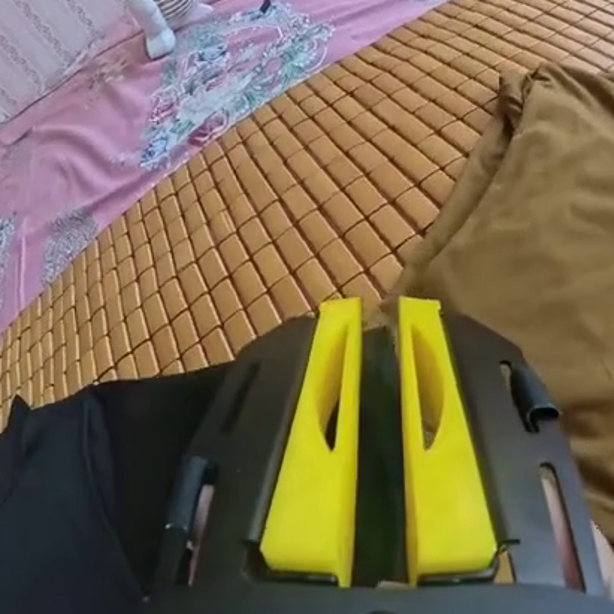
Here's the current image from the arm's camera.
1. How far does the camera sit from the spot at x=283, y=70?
46.7 centimetres
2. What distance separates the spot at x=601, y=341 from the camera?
17.5 centimetres
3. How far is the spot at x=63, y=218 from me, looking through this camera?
55.5 centimetres
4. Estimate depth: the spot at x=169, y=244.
40.7 centimetres
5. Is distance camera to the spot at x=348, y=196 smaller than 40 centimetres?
Yep
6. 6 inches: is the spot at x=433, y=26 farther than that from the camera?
Yep
